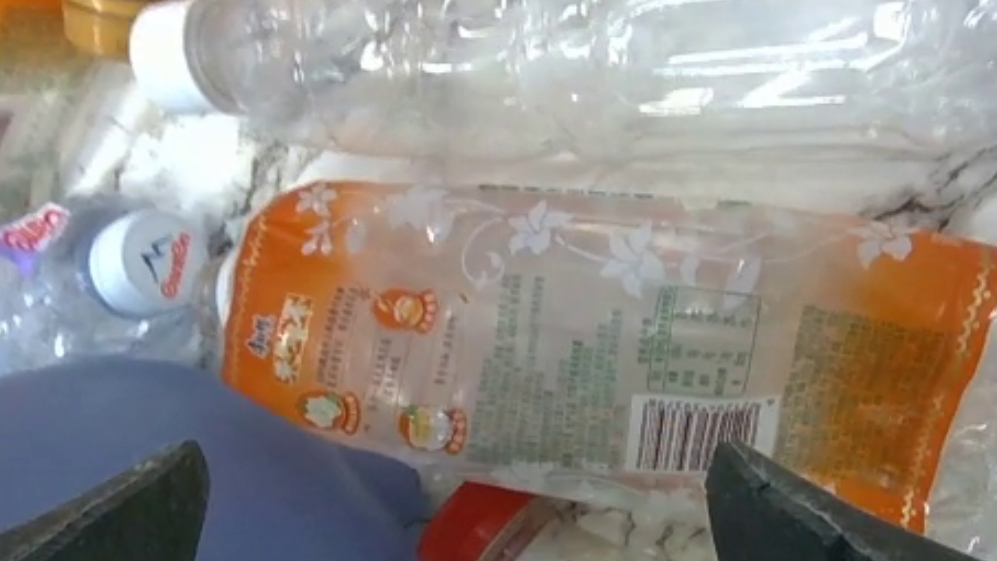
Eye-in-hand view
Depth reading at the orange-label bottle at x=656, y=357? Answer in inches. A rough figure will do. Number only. 7
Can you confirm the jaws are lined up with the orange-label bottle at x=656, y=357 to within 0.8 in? no
